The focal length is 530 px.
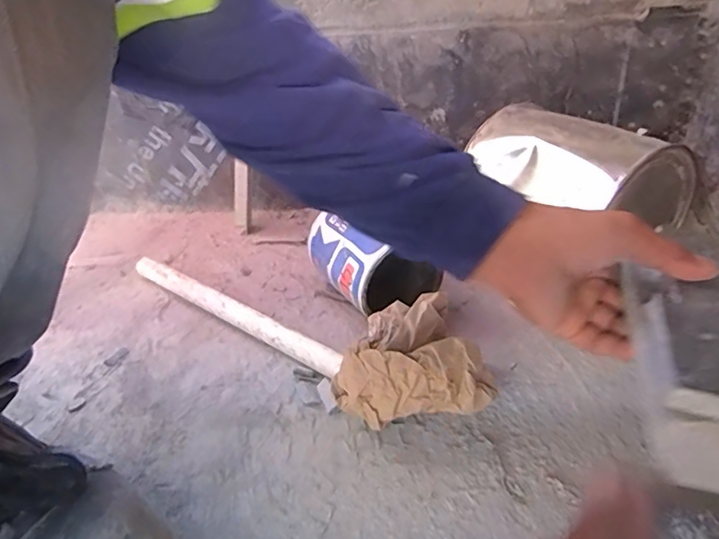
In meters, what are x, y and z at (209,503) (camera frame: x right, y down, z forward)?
(-0.119, 0.185, 0.415)

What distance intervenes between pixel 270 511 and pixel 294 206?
473mm

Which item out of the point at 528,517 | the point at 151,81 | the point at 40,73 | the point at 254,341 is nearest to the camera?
the point at 40,73

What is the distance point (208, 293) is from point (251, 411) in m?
0.170

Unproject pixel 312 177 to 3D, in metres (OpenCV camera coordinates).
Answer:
(-0.031, -0.061, 0.348)

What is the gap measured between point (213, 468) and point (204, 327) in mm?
191

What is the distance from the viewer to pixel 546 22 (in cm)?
62.3

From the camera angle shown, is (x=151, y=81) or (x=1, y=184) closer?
(x=1, y=184)

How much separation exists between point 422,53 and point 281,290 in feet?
1.120

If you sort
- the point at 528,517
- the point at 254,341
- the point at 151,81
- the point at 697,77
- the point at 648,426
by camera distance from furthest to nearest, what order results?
the point at 697,77 > the point at 254,341 > the point at 648,426 > the point at 528,517 > the point at 151,81

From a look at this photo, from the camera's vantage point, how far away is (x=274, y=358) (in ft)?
1.770

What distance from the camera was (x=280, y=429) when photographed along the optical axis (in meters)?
0.465

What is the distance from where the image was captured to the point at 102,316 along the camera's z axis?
2.047 ft

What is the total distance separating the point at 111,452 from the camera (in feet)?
1.517

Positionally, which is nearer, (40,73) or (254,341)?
(40,73)

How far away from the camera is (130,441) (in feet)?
1.549

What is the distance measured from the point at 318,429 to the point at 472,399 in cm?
13.8

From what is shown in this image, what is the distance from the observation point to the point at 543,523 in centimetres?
37.5

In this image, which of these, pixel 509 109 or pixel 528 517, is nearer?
pixel 528 517

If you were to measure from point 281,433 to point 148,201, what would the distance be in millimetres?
499

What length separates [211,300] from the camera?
58.9 cm

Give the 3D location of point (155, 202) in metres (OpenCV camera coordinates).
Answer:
(-0.313, -0.102, 0.808)

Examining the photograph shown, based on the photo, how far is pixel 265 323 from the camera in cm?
55.0
